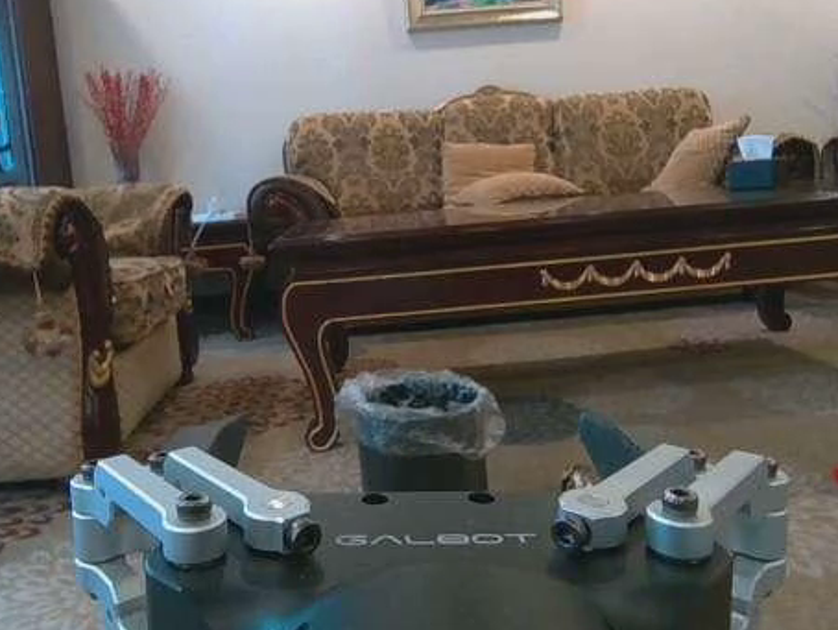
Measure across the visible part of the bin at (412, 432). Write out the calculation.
Actual size ≈ 27.3 cm
Opposite edges: (349, 432), (504, 432)
Size in the image = 504 - 349 = 155 px
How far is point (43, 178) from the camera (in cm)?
343.7
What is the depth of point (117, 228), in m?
2.255
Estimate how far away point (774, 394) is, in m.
1.868
